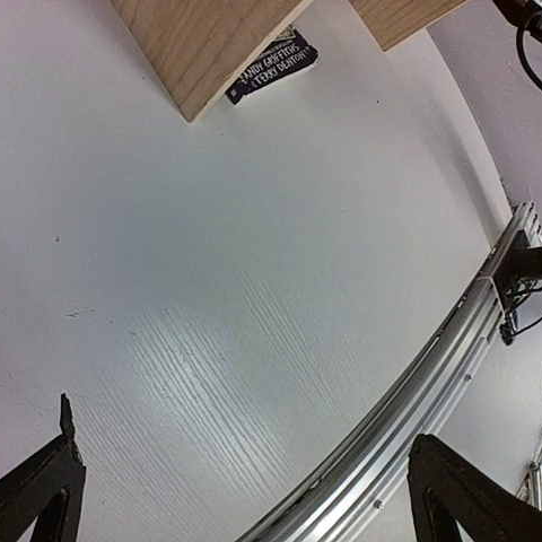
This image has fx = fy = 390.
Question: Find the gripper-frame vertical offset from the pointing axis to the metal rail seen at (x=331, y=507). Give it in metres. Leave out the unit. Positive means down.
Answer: 0.313

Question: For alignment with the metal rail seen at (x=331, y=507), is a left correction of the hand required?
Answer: No

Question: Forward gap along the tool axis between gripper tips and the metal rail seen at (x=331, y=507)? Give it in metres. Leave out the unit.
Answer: 0.152

